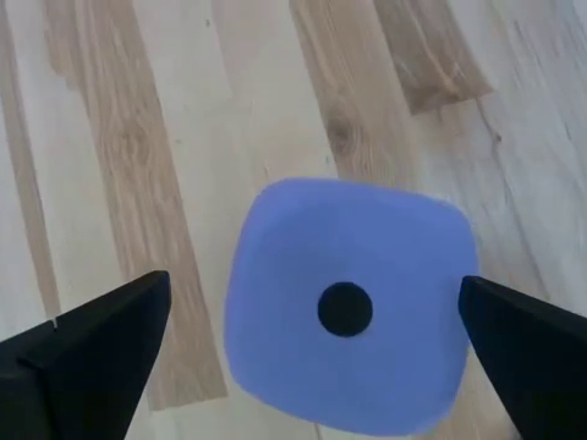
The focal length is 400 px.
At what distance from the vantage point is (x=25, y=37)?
250 mm

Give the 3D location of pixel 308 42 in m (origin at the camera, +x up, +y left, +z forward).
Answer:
(0.097, -0.008, 0.217)

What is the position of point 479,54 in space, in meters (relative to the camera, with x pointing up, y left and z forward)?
(0.083, -0.093, 0.201)

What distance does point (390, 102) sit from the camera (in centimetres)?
20.7

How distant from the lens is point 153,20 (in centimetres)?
23.5

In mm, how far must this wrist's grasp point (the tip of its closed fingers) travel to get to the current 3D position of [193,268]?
125

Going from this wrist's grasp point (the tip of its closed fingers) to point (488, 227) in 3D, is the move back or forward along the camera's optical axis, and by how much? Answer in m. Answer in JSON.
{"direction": "forward", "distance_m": 0.085}

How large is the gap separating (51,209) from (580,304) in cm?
28.7

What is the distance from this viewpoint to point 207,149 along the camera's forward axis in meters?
0.222

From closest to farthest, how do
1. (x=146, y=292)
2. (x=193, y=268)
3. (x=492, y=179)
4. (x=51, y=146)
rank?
(x=146, y=292)
(x=492, y=179)
(x=193, y=268)
(x=51, y=146)

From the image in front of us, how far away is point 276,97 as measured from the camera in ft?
0.714

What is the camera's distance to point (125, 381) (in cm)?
8.1

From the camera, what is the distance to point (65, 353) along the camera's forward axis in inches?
2.44

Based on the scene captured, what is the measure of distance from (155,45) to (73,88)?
59 mm

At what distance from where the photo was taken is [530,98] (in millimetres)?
196

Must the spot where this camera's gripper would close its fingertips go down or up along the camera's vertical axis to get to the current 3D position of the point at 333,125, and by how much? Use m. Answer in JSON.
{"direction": "up", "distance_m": 0.069}

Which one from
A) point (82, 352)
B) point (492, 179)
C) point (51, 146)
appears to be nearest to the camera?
point (82, 352)

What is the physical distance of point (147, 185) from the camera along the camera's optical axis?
0.226 m

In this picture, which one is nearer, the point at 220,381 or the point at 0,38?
the point at 220,381

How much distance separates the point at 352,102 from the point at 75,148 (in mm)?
167

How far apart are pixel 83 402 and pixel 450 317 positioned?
9.9 centimetres

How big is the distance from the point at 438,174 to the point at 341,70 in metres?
0.075

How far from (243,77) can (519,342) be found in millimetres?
188

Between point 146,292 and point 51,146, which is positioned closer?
point 146,292

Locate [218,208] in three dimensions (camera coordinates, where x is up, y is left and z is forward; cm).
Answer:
(0.6, 4.2, 21.8)

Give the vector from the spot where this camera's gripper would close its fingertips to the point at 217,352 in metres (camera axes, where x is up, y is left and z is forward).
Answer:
(-0.052, 0.048, 0.102)

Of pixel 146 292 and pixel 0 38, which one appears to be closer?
pixel 146 292
